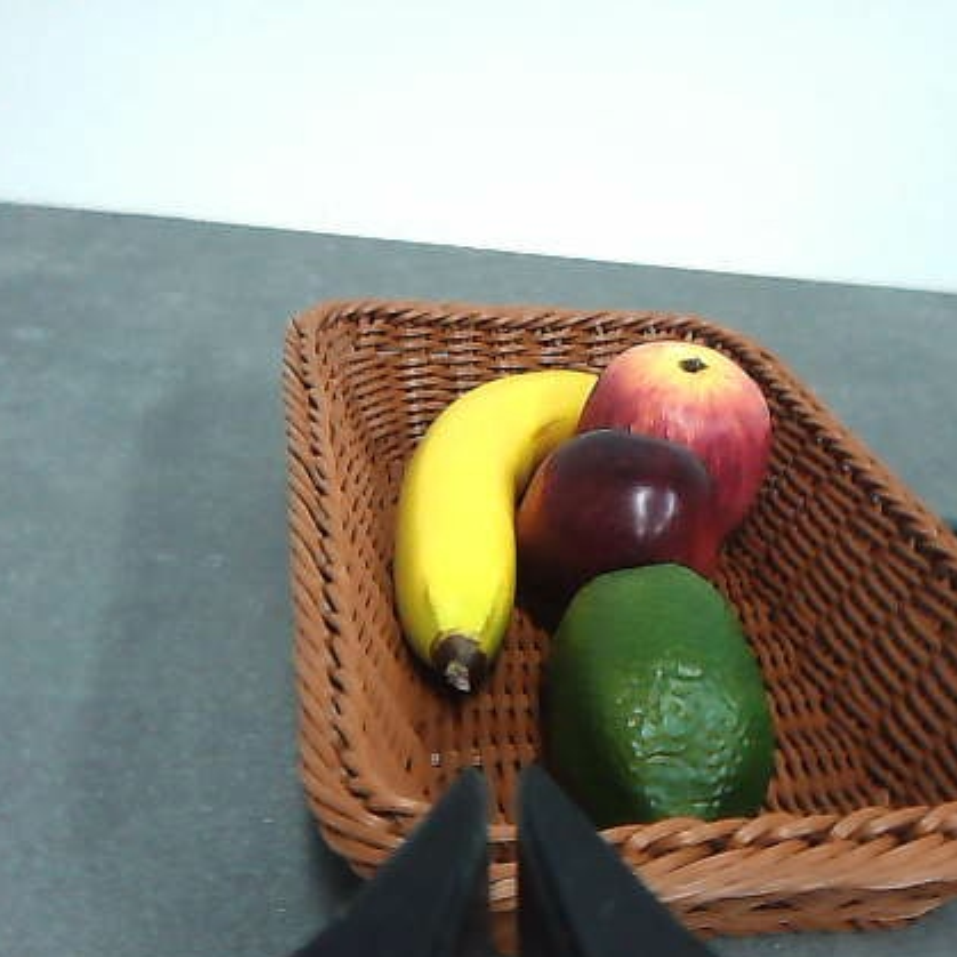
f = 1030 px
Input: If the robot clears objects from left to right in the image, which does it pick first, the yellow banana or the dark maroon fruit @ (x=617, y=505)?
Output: the yellow banana
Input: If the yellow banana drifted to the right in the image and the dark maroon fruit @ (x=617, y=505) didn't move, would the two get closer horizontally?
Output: yes
